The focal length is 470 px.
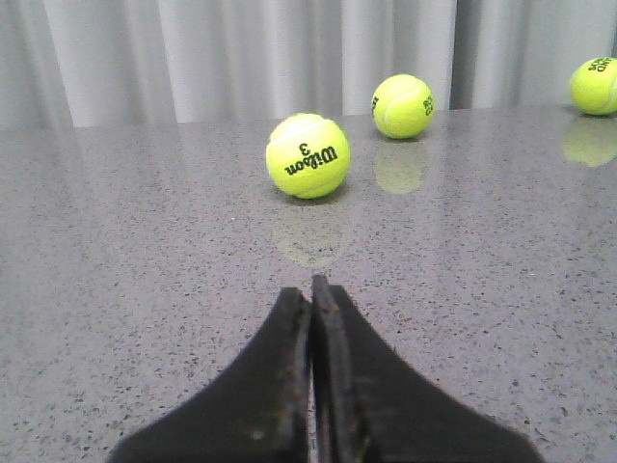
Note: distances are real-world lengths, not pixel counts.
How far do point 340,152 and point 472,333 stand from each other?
0.18 meters

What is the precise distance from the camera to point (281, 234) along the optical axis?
0.34 metres

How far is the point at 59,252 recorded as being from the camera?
33.2 cm

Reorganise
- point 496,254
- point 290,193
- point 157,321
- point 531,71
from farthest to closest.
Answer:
point 531,71
point 290,193
point 496,254
point 157,321

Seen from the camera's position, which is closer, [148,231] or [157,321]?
[157,321]

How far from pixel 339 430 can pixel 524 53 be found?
685mm

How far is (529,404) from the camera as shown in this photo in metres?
0.19

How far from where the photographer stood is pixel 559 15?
0.62 metres

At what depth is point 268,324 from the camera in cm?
10.0

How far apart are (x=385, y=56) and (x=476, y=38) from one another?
119mm

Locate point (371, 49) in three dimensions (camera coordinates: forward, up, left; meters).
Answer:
(0.622, 0.210, -0.082)

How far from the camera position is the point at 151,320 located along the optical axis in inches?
10.01

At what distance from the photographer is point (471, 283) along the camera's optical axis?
0.878ft

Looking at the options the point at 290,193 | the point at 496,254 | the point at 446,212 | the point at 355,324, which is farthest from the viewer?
the point at 290,193

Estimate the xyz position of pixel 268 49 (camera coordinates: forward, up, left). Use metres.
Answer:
(0.616, 0.208, 0.053)

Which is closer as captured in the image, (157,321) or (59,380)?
(59,380)

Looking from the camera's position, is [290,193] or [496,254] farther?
[290,193]

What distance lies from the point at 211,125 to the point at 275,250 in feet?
1.23

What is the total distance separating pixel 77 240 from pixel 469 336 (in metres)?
0.28

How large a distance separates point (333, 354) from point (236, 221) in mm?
280

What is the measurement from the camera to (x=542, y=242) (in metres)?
0.30

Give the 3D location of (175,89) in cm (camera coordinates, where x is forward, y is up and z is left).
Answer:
(63.9, 16.3, 18.0)

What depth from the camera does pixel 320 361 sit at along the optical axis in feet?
0.34
